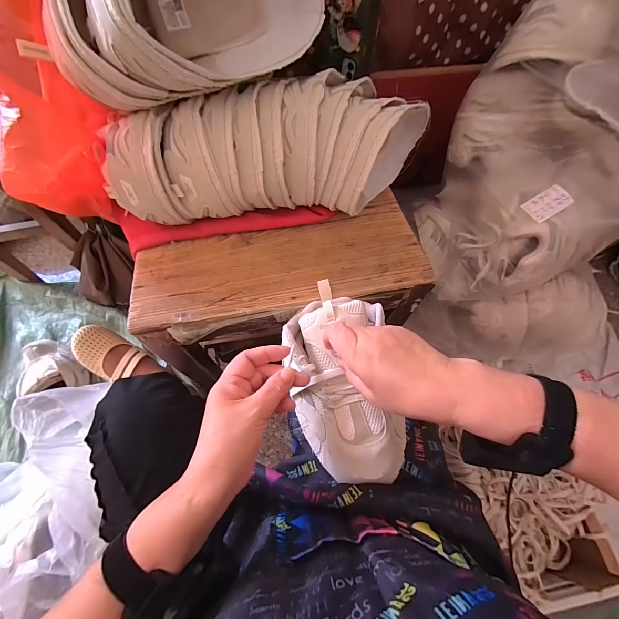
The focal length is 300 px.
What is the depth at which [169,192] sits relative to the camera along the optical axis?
391 millimetres

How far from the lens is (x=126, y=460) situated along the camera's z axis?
33.0 centimetres

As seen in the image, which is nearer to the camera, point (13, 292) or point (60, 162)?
point (60, 162)

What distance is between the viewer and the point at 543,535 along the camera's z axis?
0.606 metres

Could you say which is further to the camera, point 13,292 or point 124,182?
point 13,292

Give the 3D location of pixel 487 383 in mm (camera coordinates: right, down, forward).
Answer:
(147, 61, 251)

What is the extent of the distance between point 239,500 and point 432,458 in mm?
243

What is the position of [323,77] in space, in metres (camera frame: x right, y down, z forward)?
(0.018, -0.296, 0.388)

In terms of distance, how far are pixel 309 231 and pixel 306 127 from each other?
0.143 meters

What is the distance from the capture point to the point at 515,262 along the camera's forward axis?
1.514 feet

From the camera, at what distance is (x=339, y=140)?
0.383 metres

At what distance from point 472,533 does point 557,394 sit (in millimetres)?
204

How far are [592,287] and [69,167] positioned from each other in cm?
85.7

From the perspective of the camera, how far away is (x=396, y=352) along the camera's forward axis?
0.275m

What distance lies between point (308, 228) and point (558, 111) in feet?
1.240

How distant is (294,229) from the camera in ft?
1.549

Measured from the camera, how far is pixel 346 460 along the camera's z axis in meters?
0.338

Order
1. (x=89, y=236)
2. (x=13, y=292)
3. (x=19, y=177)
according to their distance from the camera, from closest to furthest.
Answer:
(x=19, y=177)
(x=89, y=236)
(x=13, y=292)

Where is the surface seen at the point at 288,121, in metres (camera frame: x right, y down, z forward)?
(-0.025, -0.231, 0.373)

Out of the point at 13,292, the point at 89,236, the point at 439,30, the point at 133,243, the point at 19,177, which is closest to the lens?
the point at 19,177

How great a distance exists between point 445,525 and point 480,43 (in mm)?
773

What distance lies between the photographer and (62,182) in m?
0.372

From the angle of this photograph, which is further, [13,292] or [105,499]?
[13,292]
